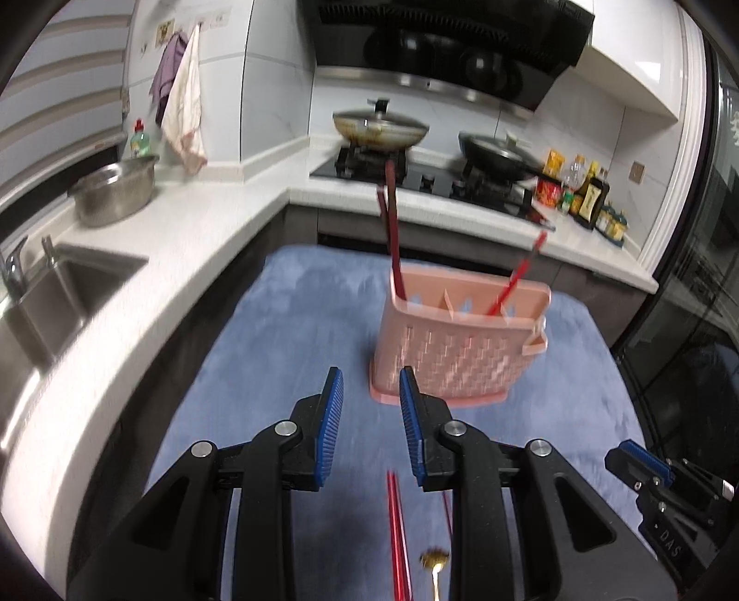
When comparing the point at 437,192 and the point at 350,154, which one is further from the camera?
the point at 350,154

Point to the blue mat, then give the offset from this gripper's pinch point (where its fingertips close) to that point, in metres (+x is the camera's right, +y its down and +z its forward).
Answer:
(296, 324), offset (-0.104, -0.001, 0.261)

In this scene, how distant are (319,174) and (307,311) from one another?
19.46 inches

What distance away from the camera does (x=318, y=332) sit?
387 mm

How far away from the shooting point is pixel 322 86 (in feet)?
3.066

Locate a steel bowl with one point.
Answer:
(116,190)

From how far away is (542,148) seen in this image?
3.181 ft

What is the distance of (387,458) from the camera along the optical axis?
266mm

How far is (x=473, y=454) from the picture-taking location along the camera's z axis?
66 mm

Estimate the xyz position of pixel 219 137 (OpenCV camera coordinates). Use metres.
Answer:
(-0.394, -0.423, 0.578)

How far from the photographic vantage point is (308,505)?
0.215 metres

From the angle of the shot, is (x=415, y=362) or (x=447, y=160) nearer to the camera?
(x=415, y=362)

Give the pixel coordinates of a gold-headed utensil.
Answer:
[434, 567]

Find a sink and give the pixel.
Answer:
[51,296]

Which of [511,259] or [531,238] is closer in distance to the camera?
[531,238]

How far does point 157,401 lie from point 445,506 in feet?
1.275

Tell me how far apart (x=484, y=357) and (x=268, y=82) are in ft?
2.832

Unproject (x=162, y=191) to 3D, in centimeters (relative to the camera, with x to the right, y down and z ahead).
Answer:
(-58.3, -30.5, 59.6)

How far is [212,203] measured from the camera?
0.538 metres

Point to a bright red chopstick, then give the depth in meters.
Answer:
(513, 282), 0.275 meters

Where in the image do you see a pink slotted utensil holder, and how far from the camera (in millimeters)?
[462,345], 250 millimeters

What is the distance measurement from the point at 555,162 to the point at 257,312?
1304mm

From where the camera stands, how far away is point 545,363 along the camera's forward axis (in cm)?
39.0
